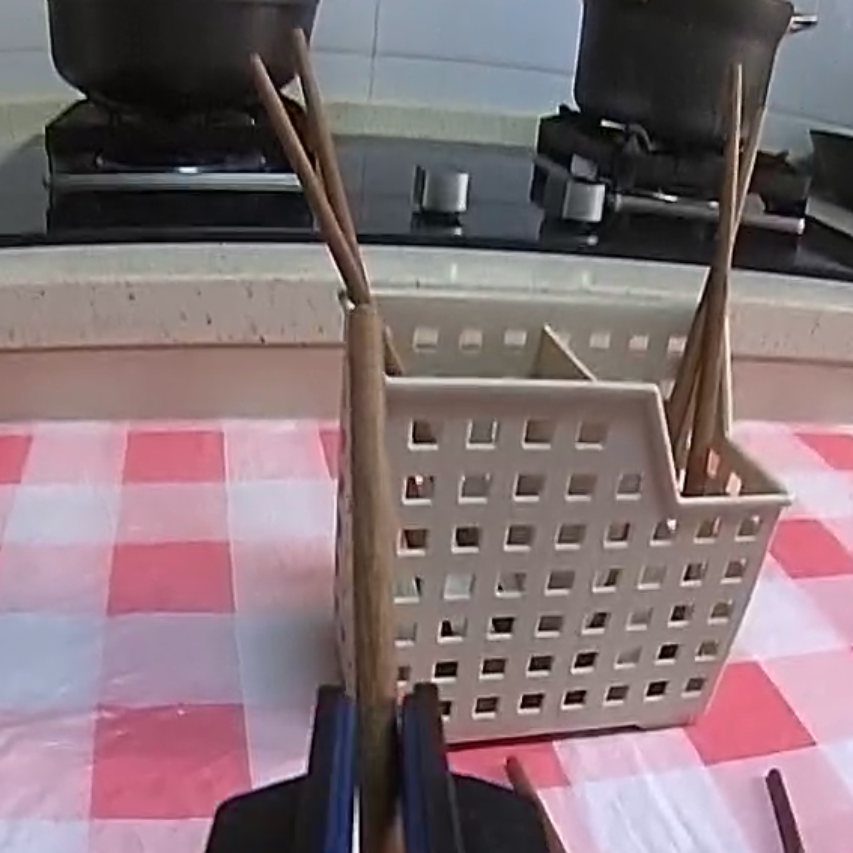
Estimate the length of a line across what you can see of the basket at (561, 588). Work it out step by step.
Actual size ≈ 15.8 cm
Edge pixels: (582, 309), (594, 731)
Size in the image = √((594 - 582)² + (731 - 309)²) = 422 px
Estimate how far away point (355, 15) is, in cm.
97.6
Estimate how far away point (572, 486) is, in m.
0.282
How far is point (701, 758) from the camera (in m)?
0.333
